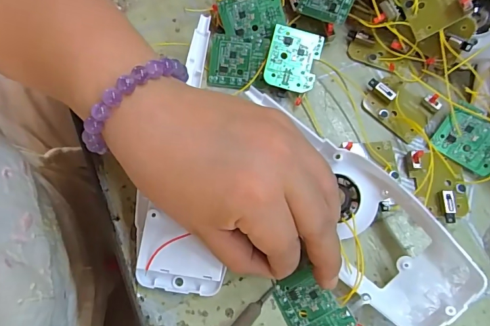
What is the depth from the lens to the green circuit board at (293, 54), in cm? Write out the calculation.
Edge pixels: (302, 30), (286, 90)
True size across the line of sight ≈ 4.1 cm
Size in pixels = √((302 − 286)² + (90 − 30)²) = 62 px
Focal length ≈ 370 px
Depth = focal length × true size / size in pixels = 370 × 4.1 / 62 = 24.5 cm
